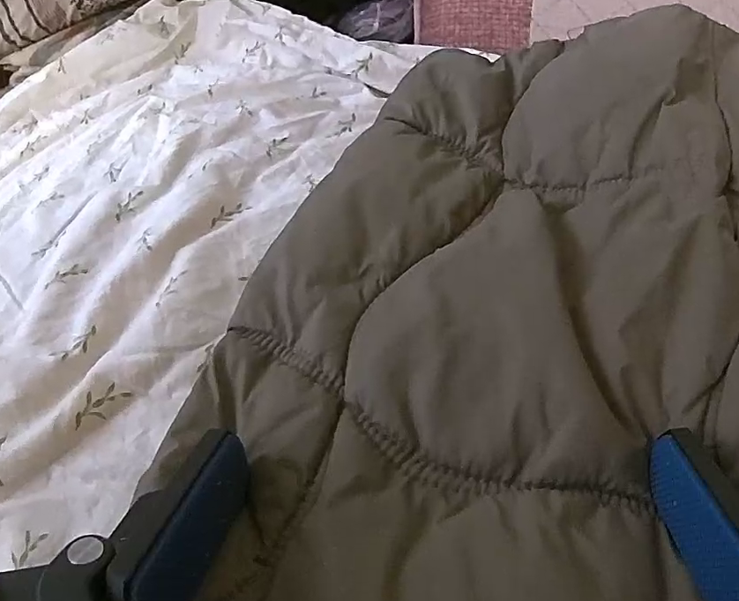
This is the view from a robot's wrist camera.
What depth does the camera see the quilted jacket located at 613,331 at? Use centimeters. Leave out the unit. 11.5
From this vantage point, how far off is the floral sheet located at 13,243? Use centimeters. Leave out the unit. 29.0
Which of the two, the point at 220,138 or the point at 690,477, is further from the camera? point at 220,138
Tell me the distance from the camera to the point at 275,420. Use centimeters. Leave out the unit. 12.2
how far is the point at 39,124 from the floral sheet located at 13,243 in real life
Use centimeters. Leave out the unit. 16.0
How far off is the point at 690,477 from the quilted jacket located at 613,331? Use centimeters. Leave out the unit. 4.2
